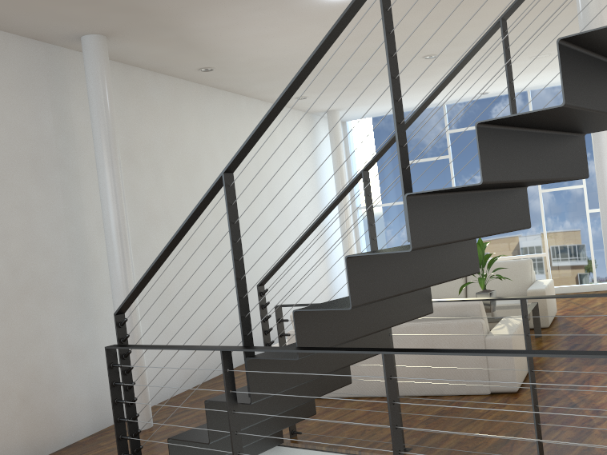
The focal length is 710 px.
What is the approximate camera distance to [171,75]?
559cm

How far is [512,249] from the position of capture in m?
8.38

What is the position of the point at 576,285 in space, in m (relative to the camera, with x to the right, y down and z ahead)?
(3.16, 0.68, 8.05)

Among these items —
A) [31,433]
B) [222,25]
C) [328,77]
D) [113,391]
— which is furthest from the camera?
[328,77]

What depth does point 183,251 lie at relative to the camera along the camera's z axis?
5.51 metres

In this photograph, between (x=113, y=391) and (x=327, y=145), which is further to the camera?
(x=327, y=145)

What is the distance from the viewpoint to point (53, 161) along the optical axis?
171 inches

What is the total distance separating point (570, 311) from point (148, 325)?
13.3 feet

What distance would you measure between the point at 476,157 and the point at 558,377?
4.59 metres

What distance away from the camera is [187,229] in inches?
108

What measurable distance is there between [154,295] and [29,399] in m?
1.31

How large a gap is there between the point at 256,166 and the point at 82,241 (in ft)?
8.38

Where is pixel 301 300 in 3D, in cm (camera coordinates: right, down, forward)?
(-2, 76, 738)

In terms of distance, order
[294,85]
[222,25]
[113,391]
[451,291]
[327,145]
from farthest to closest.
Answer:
[327,145]
[451,291]
[222,25]
[113,391]
[294,85]

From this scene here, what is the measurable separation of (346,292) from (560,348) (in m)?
3.70

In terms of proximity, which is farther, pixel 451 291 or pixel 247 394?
pixel 451 291

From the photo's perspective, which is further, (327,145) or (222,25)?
(327,145)

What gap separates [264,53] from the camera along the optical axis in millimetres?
5203

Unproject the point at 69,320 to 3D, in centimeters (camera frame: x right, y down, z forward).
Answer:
(-140, 56, 432)

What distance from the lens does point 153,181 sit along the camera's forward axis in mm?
5252

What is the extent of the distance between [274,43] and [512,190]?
276 centimetres

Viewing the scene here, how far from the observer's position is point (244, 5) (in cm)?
408

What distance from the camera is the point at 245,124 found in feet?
21.9
